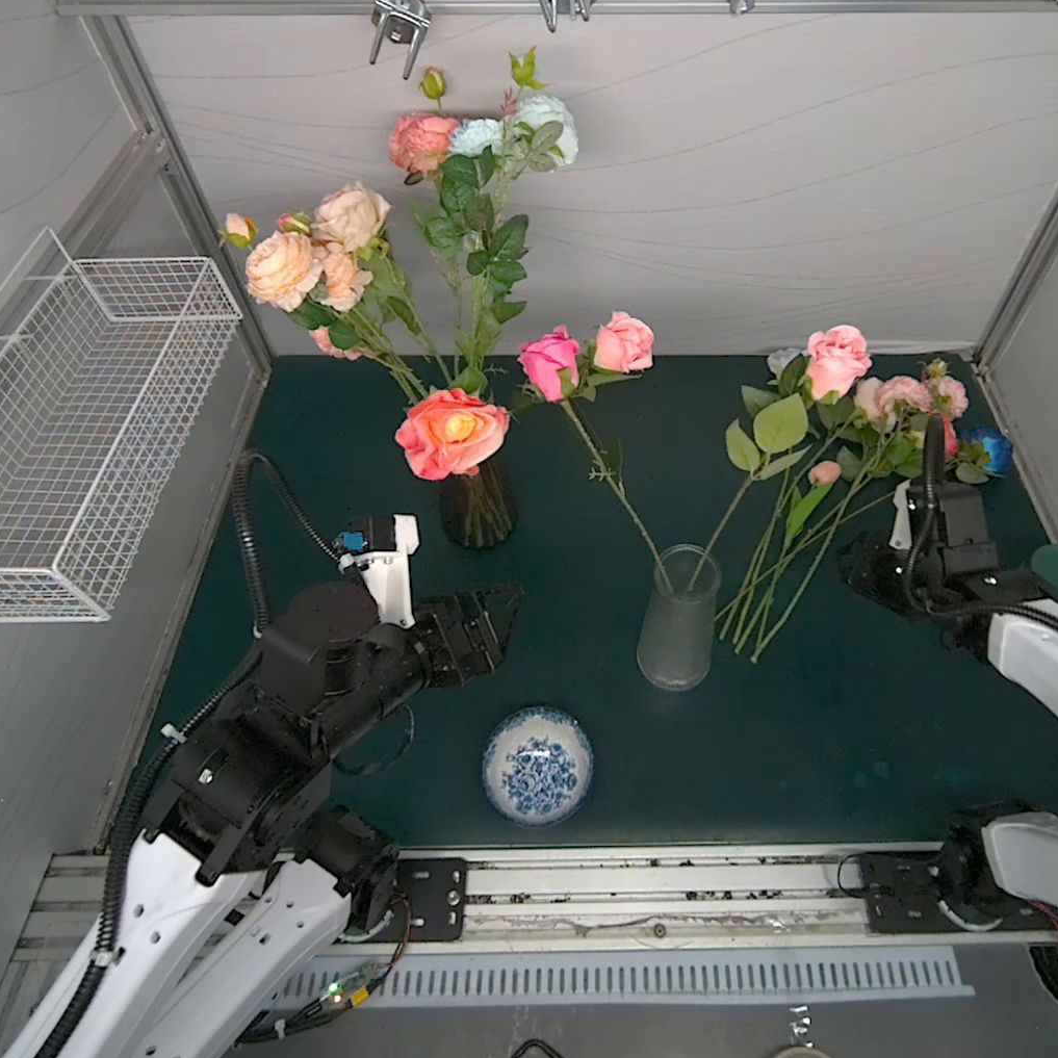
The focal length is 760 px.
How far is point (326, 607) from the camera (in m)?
0.503
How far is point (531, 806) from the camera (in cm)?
79.6
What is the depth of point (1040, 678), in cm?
56.6
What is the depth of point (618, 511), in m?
0.729
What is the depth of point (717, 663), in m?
0.909
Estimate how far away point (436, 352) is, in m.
0.840
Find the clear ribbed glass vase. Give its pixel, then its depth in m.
(677, 627), 0.856 m
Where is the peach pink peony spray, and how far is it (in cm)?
(323, 262), 72.1 cm
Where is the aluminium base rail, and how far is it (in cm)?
(516, 898), 76.3 cm
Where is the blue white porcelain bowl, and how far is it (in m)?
(538, 765), 0.828 m
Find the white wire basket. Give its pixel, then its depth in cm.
(99, 362), 78.8 cm
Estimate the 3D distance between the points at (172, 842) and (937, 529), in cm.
62.9
